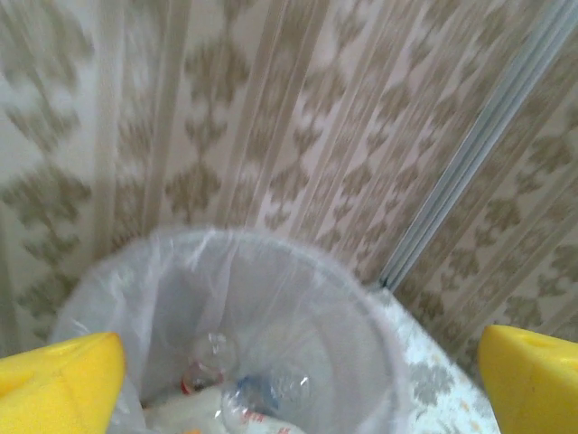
In this image, the depth of the spot at pixel (351, 283) is roughly 37.9 cm.
The distance between the camera and the spot at pixel (165, 129) comes out to 34.6 cm.
By my estimate, the spot at pixel (106, 200) is 35.7 cm from the camera.
Measured from the camera, the spot at pixel (209, 116) is 36.3 cm away.
